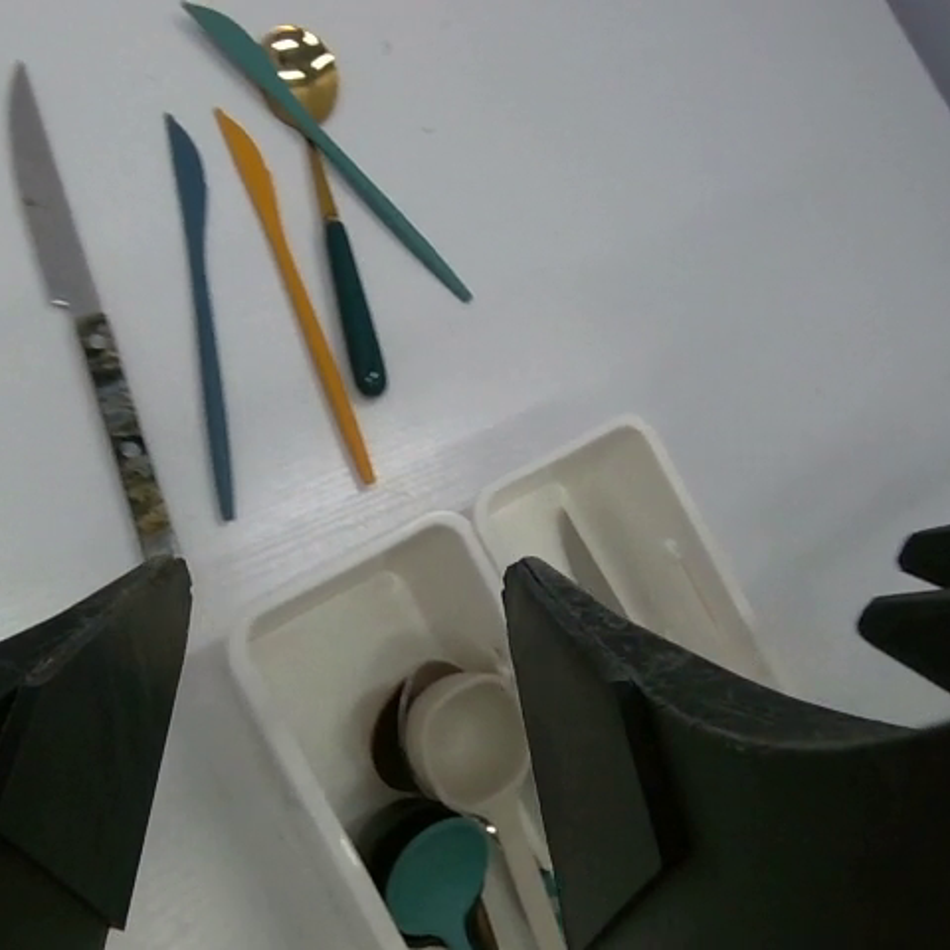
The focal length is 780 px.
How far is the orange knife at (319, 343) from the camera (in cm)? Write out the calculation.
True size ≈ 18.1 cm
Edge pixels: (234, 122), (373, 482)
Size in the image = √((373 - 234)² + (482 - 122)²) = 386 px
Depth = focal length · true size / size in the image = 780 · 18.1 / 386 = 36.6 cm
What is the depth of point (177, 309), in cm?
32.5
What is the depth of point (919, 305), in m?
0.507
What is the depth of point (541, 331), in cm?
39.0
